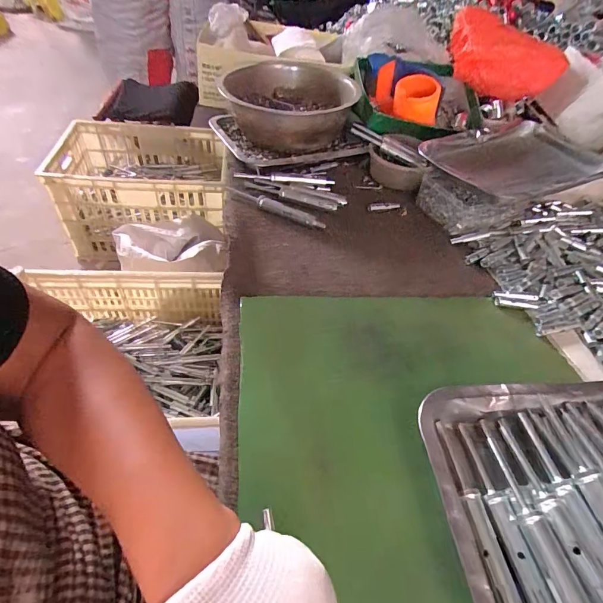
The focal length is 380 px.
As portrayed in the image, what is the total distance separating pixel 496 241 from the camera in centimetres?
52.4

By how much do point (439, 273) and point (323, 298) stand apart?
6.79 inches

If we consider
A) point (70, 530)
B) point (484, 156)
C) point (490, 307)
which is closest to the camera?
point (70, 530)

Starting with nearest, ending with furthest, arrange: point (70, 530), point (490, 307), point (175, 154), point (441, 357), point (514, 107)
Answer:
point (70, 530) → point (441, 357) → point (490, 307) → point (514, 107) → point (175, 154)

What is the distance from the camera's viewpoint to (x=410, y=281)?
47.8 cm

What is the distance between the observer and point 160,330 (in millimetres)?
898

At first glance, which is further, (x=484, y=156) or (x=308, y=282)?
(x=484, y=156)

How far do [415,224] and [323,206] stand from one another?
0.14 metres

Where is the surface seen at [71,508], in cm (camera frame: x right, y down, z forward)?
(-20.6, 18.5, 33.5)

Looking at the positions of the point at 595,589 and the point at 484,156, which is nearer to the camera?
the point at 595,589

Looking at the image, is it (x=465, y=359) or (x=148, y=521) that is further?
(x=465, y=359)

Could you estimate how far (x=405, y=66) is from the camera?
2.177ft

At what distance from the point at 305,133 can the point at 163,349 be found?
582 mm

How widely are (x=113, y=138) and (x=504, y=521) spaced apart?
4.503 ft

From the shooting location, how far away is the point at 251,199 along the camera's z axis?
1.772 ft

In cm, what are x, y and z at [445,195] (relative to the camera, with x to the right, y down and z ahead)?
(21.3, -15.6, 55.7)

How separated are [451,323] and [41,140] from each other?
1.74 metres

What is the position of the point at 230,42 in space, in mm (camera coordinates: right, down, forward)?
(-125, -456, 661)

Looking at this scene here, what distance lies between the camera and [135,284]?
832mm

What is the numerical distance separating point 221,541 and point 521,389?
0.914 ft

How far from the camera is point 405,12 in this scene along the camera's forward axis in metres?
0.65

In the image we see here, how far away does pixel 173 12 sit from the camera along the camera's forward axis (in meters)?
1.61

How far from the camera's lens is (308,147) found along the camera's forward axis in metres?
0.59
